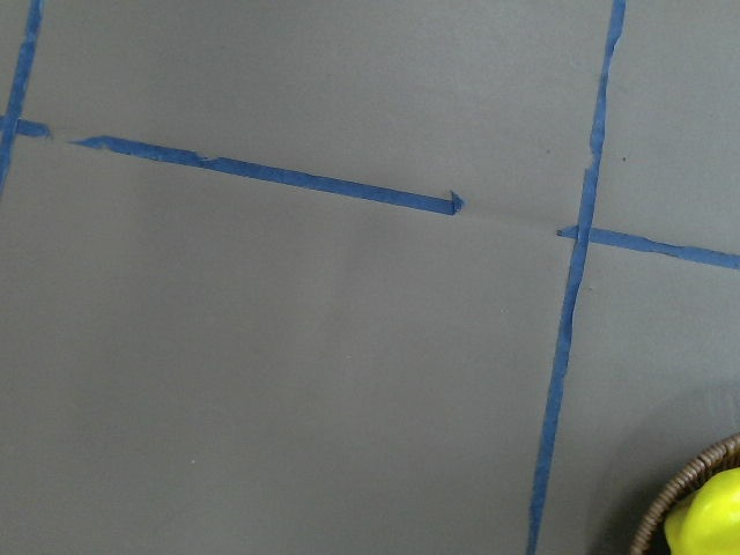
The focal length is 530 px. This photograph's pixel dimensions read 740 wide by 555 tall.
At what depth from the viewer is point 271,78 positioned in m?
0.365

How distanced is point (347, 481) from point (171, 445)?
118 millimetres

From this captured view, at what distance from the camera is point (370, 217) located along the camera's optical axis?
36.5 cm

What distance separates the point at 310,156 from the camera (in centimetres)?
36.5

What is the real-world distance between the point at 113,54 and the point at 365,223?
0.205m

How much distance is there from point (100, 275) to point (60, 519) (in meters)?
0.160

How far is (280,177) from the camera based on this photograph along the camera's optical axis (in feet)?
1.190

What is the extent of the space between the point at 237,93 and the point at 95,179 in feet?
0.364

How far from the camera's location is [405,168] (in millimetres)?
368

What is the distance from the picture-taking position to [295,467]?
355 mm

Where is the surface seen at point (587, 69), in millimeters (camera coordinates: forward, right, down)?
(378, 153, -146)

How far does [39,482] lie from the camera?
0.345 metres

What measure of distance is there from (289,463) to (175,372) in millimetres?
96

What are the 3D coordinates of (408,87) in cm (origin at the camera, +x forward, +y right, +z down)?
(37.1, 2.6, -13.1)

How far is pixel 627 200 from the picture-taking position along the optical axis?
0.375 m

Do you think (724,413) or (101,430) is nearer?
(101,430)

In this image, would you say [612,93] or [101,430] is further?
[612,93]

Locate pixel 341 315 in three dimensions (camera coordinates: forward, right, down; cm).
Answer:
(36.1, -2.0, 2.7)

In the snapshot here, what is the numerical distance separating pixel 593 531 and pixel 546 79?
31.4cm

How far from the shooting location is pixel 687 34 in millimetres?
384
